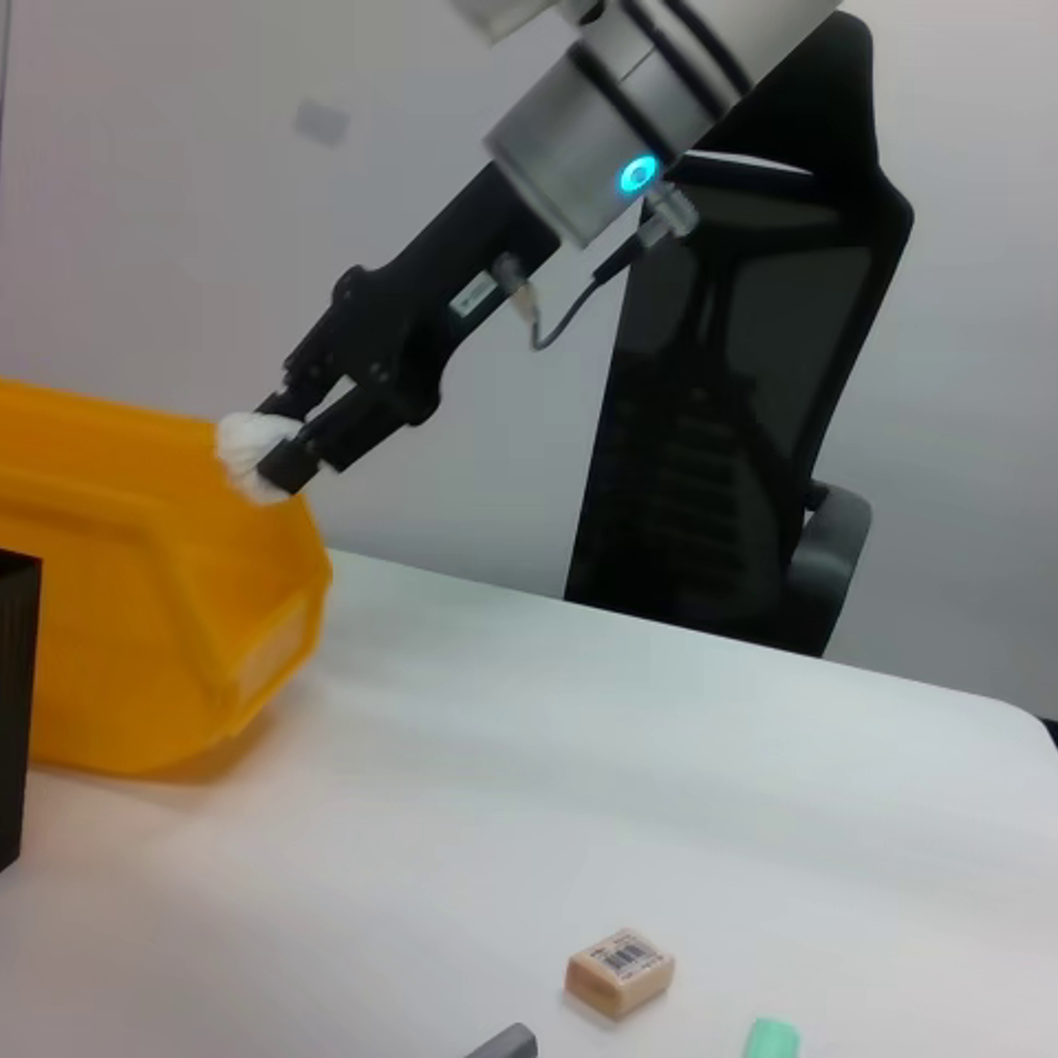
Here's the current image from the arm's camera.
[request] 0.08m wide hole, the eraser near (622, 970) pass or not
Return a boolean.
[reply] true
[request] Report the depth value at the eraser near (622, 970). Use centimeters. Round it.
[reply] approx. 44cm
